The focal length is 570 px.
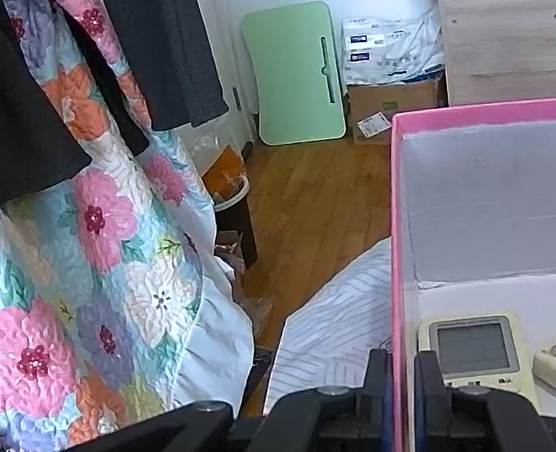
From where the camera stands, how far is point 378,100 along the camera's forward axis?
217.9 centimetres

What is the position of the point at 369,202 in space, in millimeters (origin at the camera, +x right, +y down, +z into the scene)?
(310, -80, 1927)

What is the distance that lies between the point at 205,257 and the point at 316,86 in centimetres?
139.1

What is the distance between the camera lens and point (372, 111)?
2.229 metres

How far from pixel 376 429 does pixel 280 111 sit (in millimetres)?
2443

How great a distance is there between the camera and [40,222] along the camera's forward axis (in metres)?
0.823

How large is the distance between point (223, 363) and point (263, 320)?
379mm

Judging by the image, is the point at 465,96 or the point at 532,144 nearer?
the point at 532,144

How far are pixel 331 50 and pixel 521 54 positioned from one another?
78.4 cm

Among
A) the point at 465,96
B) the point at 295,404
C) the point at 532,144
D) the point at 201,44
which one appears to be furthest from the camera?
the point at 465,96

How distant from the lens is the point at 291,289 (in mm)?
1605

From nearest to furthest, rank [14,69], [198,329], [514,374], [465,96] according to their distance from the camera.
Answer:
[514,374]
[14,69]
[198,329]
[465,96]

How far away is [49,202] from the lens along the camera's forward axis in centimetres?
84.8

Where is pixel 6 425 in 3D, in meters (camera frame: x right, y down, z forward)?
(-0.366, 0.251, 0.658)

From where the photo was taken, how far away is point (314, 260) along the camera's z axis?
1.703 meters

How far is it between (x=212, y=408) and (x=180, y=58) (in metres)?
0.799

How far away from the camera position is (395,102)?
2148 mm

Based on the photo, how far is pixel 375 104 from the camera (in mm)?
2202

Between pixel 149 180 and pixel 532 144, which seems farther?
pixel 149 180

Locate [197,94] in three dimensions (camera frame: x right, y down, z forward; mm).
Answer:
(-126, -197, 852)

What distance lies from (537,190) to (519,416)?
9.07 inches

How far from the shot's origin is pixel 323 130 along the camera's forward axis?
96.35 inches

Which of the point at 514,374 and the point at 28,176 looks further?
the point at 28,176
